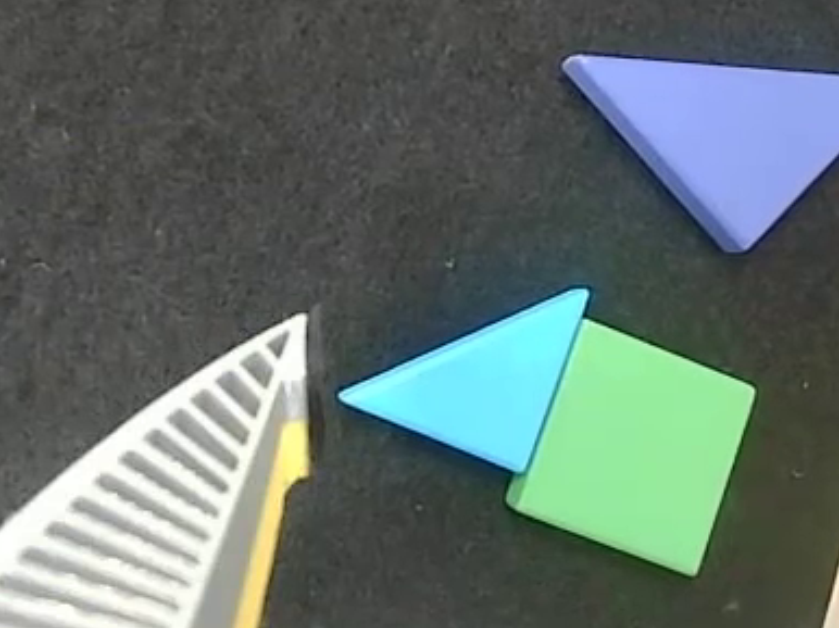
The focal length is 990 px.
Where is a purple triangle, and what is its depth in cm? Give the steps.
Location: (742, 135)
Edges: (717, 243), (732, 65)
Size in pixels = sqrt((732 - 717)**2 + (243 - 65)**2) = 179 px
True size ~ 3.2 cm
Distance from the camera = focal length * true size / size in pixels = 990 * 3.2 / 179 = 17.7 cm
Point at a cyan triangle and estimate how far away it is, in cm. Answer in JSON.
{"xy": [481, 379], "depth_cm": 16.6}
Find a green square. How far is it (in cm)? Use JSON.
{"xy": [633, 442], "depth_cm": 16.9}
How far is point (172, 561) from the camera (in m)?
0.092
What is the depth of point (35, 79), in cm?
16.7
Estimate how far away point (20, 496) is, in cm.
16.2
